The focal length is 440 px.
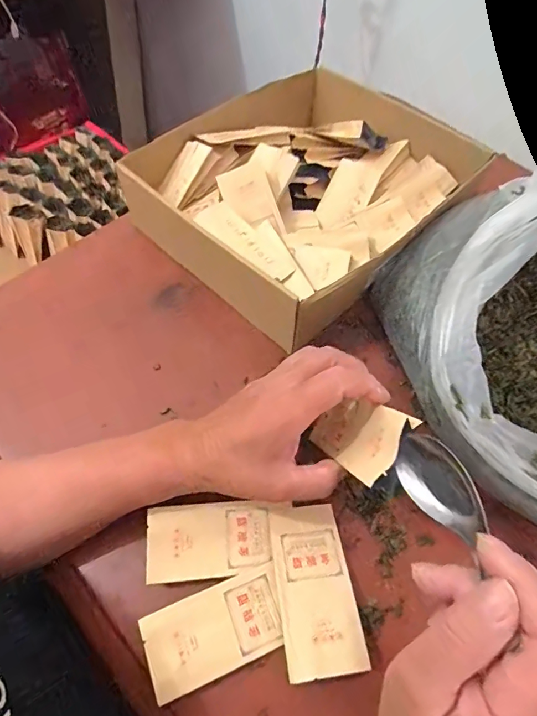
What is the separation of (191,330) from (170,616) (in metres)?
0.255

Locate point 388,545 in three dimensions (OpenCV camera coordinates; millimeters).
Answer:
(92, 144, 338)

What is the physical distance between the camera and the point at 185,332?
451 millimetres

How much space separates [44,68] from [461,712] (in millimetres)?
1089

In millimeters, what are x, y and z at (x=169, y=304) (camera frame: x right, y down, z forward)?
(-105, -57, 465)

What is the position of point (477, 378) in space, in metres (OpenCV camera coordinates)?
(0.136, 0.013, 0.284)

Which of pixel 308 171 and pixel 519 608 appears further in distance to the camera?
pixel 308 171

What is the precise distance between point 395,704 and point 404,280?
326 millimetres

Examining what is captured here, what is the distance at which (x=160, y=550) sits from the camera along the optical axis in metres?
0.317

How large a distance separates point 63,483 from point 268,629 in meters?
0.175

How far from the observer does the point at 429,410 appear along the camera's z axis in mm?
364

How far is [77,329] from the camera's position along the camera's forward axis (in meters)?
0.456

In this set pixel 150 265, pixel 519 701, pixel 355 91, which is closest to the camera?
pixel 519 701

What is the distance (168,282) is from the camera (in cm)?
47.4

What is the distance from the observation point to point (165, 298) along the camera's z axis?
0.467 m

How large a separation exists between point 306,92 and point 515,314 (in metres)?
0.387

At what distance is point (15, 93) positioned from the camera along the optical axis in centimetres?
87.5

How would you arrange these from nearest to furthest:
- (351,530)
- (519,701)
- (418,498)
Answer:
(519,701) → (418,498) → (351,530)

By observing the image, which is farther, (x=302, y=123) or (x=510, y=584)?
(x=302, y=123)

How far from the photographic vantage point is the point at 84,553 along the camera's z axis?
0.337 metres

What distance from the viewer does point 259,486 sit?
0.293m

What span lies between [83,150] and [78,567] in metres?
0.659
